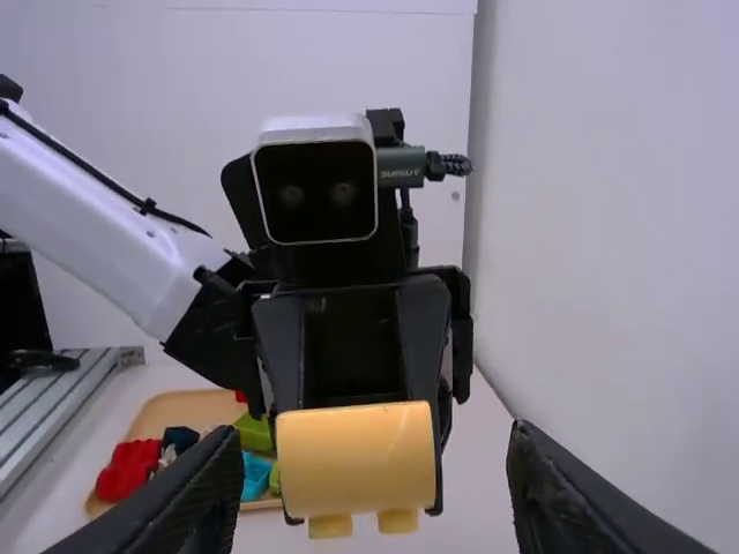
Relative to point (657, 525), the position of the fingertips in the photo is higher.
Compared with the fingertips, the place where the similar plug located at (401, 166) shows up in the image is higher.
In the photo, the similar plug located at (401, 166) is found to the right of the gripper.
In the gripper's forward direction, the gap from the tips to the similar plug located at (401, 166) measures 10.0 cm.
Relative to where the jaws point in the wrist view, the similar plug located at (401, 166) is 3.8 cm up.
